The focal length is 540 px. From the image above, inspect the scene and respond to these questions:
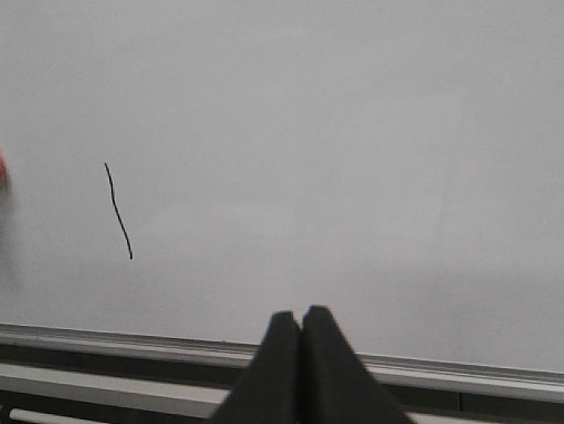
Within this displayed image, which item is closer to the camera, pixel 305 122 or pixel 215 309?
pixel 305 122

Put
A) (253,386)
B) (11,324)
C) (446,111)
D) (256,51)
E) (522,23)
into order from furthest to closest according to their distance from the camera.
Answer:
(11,324) → (256,51) → (446,111) → (522,23) → (253,386)

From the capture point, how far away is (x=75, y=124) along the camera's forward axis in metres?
0.354

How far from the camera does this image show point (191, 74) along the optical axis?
0.309 m

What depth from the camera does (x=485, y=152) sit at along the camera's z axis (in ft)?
0.885

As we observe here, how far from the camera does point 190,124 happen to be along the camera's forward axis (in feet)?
1.060

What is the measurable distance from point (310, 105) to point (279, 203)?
0.064 m

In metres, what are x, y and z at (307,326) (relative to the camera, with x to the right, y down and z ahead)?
(0.005, 0.021, 0.103)

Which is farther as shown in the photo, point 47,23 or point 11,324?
point 11,324

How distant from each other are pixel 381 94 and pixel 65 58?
0.193m

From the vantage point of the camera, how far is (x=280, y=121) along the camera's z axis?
0.302 meters

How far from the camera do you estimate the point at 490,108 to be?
26.0cm

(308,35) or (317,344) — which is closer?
(317,344)

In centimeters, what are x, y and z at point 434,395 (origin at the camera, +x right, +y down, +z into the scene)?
(9.9, 11.9, 35.5)

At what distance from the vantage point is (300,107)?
0.966 ft

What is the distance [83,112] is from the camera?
34.7 cm

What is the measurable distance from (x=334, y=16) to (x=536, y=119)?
0.358ft

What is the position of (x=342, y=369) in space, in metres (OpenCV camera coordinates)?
(0.010, 0.025, 0.087)

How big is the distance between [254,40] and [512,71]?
13.0 cm

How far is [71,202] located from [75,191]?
0.010 metres

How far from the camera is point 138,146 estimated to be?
1.127ft

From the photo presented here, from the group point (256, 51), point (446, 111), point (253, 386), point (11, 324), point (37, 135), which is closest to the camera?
point (253, 386)

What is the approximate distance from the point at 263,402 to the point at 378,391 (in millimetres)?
17
